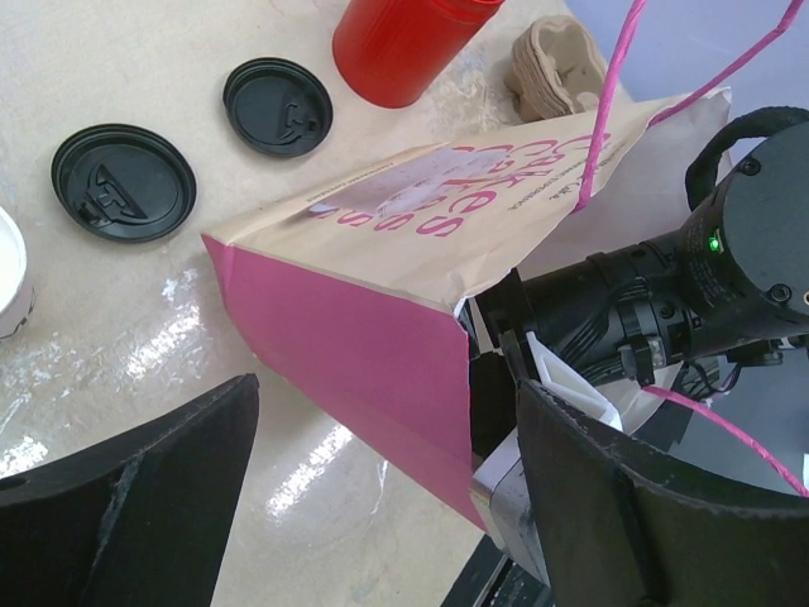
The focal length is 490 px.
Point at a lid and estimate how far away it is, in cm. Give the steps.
Pixel: (124, 182)
Edge pixels: (123, 125), (123, 240)
Size in the image = 240 - 125 = 115 px
Actual size ≈ 8.8 cm
Depth = focal length * actual size / size in the image = 490 * 8.8 / 115 = 37.5 cm
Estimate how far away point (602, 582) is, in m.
0.083
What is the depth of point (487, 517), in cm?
15.2
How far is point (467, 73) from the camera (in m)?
0.560
